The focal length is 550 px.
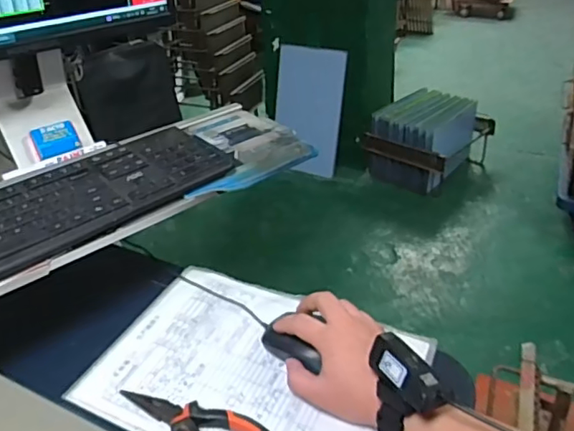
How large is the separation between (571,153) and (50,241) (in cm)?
201.3

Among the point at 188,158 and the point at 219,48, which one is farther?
the point at 219,48

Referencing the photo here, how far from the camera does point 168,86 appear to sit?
2.676m

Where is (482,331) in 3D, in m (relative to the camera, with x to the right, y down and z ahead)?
(0.607, 0.350, 1.820)

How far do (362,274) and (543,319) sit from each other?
60.1 cm

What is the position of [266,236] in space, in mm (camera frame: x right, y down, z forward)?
(-87, 74, 2287)

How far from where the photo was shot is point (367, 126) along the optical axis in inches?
104.00

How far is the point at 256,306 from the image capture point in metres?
0.653

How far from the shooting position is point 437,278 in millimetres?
2085

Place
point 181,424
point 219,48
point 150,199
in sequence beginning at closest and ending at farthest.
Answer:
point 181,424 → point 150,199 → point 219,48

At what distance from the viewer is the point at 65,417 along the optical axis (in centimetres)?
51.2

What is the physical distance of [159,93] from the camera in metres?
2.671

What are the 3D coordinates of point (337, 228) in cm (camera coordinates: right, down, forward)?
(20.7, 4.1, 233.6)

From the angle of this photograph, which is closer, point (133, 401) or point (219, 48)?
point (133, 401)

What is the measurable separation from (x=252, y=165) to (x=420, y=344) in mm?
313

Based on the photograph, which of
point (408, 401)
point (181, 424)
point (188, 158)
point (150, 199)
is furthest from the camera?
point (188, 158)

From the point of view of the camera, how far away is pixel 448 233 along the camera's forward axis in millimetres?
2337

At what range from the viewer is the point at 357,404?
509 millimetres

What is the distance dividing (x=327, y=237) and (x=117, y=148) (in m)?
1.618

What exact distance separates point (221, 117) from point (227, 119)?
13 millimetres

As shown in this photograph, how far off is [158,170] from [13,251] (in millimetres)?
199

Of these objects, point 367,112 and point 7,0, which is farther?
point 367,112

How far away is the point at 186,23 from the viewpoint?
2608mm
